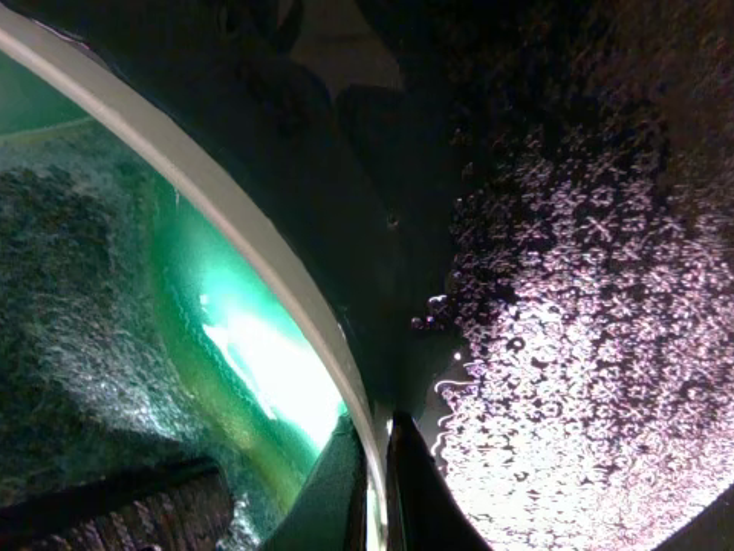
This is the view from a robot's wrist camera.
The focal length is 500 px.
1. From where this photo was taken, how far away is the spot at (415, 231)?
80 millimeters.
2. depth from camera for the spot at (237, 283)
90 millimeters.
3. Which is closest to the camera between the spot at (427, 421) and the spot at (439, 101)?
The spot at (439, 101).
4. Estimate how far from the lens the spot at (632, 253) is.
75 millimeters.
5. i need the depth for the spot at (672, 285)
76 millimeters.
